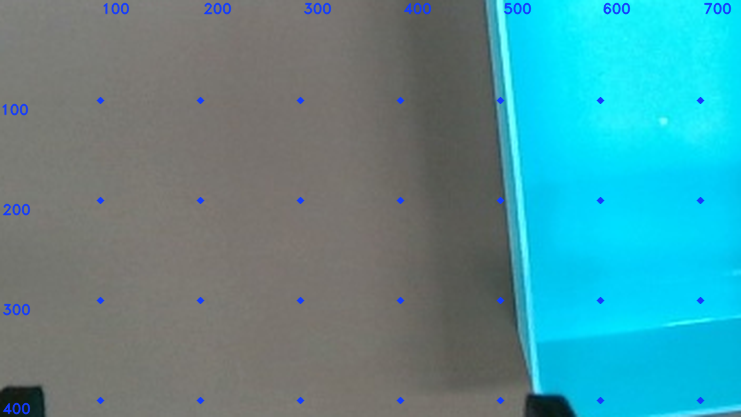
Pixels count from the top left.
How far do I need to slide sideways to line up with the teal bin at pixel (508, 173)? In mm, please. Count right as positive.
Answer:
119
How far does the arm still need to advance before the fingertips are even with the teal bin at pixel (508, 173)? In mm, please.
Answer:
364
